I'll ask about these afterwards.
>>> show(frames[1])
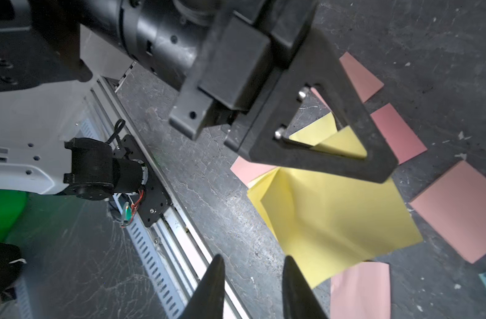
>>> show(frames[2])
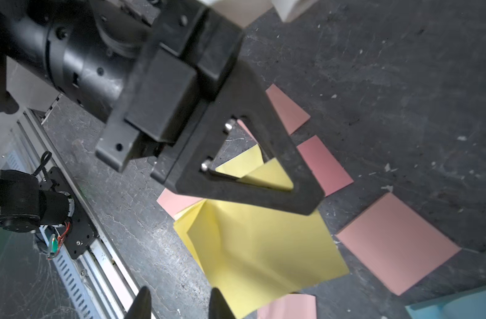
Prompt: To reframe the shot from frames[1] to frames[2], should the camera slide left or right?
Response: right

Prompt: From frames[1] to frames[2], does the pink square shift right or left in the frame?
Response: left

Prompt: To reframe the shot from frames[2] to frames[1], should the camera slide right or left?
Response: left

